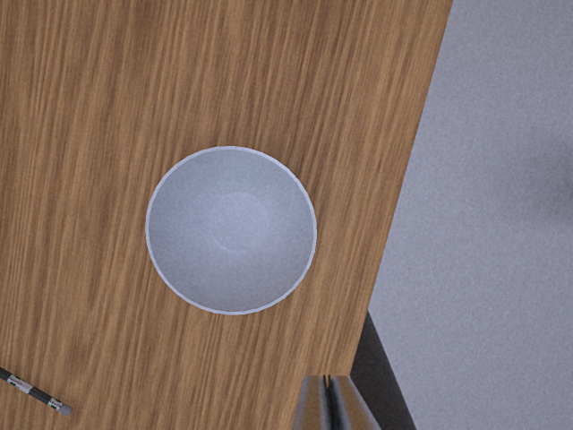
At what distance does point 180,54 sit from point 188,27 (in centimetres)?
2.6

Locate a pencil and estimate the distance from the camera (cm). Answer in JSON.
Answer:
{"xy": [35, 392], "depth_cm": 47.8}

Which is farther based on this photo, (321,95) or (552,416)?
(552,416)

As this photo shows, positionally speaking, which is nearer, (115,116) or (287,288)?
(287,288)

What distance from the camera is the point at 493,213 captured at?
49.56 inches

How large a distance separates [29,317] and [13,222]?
0.343 ft

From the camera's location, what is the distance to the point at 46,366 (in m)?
0.481

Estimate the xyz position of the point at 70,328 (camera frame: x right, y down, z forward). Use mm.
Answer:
(-234, 123, 473)

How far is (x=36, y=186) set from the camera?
44.8 centimetres

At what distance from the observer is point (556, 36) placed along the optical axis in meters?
1.175

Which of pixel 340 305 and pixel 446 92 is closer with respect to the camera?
pixel 340 305

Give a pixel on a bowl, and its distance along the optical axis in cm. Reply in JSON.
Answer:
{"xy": [231, 230], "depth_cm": 44.6}

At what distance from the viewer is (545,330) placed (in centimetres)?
131.2

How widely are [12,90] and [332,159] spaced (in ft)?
1.063

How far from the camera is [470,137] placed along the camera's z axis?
1.225 metres

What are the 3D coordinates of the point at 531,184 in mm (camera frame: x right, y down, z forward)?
(696, -88, 1242)

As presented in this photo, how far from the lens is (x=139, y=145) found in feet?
1.438

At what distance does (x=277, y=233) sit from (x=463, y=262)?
3.289 feet

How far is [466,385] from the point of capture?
134.9 cm
